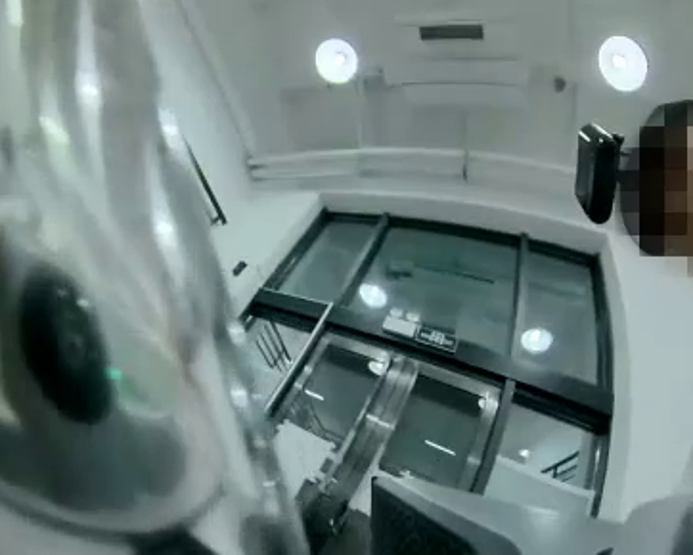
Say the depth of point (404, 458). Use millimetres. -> About 1939 mm.
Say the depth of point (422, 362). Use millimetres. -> About 2512 mm.
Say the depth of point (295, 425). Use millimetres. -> About 2157 mm.
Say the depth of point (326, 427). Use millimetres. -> About 2135 mm.
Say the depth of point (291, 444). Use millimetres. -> About 2034 mm.
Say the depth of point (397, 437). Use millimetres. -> About 2061 mm.
